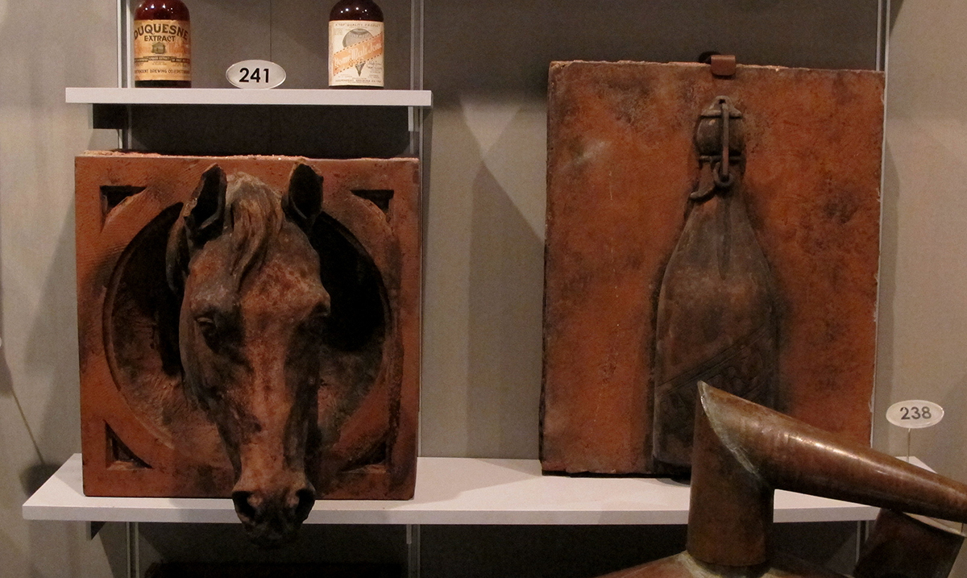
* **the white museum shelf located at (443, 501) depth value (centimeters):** 167.8
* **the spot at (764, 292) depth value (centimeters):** 170.8
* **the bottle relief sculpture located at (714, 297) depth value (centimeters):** 168.8
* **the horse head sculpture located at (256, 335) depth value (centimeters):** 146.8
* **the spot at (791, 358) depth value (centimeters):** 176.7
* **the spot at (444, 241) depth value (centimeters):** 185.0
